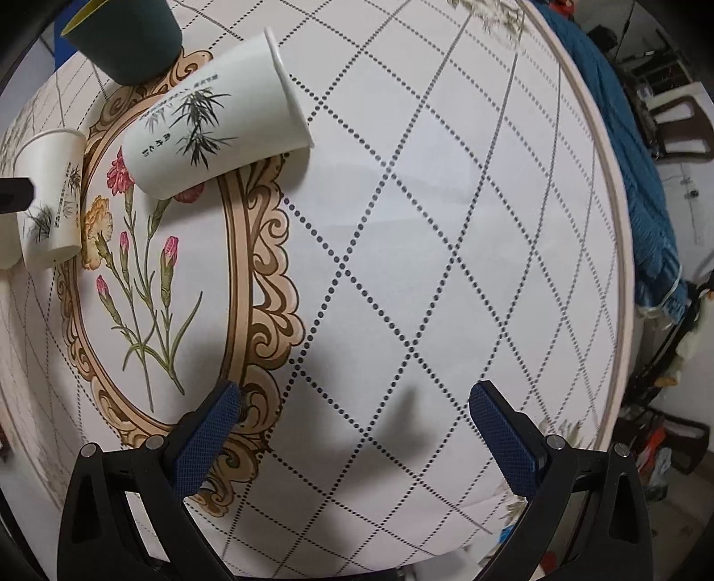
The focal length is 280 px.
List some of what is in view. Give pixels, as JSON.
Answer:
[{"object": "upright white cup", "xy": [51, 197]}, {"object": "bamboo cup", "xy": [214, 116]}, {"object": "floral medallion", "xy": [152, 277]}]

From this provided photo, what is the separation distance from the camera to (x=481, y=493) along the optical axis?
230mm

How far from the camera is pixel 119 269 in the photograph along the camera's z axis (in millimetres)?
149

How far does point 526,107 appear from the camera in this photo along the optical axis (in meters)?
0.191

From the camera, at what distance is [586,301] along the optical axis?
0.227m

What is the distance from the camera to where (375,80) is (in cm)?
16.7

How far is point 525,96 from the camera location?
0.188 m

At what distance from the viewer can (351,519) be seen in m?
0.207
